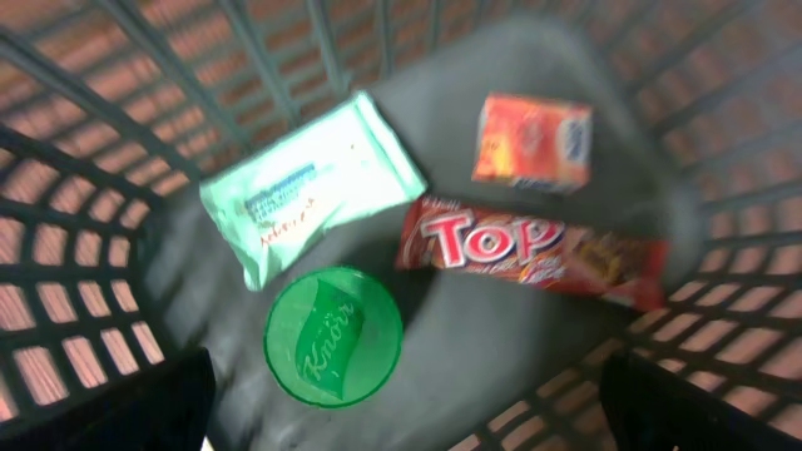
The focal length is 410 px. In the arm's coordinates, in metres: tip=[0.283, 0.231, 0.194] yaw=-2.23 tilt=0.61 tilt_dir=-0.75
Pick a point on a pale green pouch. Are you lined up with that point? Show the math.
Pale green pouch: pixel (335, 173)
Going straight down, the gripper lands at: (388, 328)
Offset right in the image: about -0.033 m
Offset up in the image: about 0.090 m
Image right, in the arm's axes = (cos(yaw), sin(yaw)) = (cos(-2.23), sin(-2.23)) = (-0.612, -0.790)
Image up, in the arm's axes = (-sin(yaw), cos(yaw)) = (0.790, -0.612)
Move = offset right * image right + offset up * image up = -0.033 * (-0.612, -0.790) + 0.090 * (0.790, -0.612) = (0.091, -0.029) m
New position = tip + move = (0.283, 0.231) + (0.091, -0.029) = (0.374, 0.202) m
Distance to move = sqrt(0.091^2 + (-0.029)^2) = 0.096 m
Lined up (within 0.02 m)? 0.096 >= 0.02, so no
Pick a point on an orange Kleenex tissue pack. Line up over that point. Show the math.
Orange Kleenex tissue pack: pixel (535, 130)
Going straight down, the gripper lands at: (388, 328)
Offset right in the image: about 0.097 m
Offset up in the image: about 0.122 m
Image right, in the arm's axes = (cos(yaw), sin(yaw)) = (cos(-2.23), sin(-2.23)) = (-0.612, -0.790)
Image up, in the arm's axes = (-sin(yaw), cos(yaw)) = (0.790, -0.612)
Move = offset right * image right + offset up * image up = 0.097 * (-0.612, -0.790) + 0.122 * (0.790, -0.612) = (0.037, -0.151) m
New position = tip + move = (0.283, 0.231) + (0.037, -0.151) = (0.320, 0.080) m
Distance to move = sqrt(0.037^2 + (-0.151)^2) = 0.155 m
Already lined up (within 0.02 m)? 0.155 >= 0.02, so no
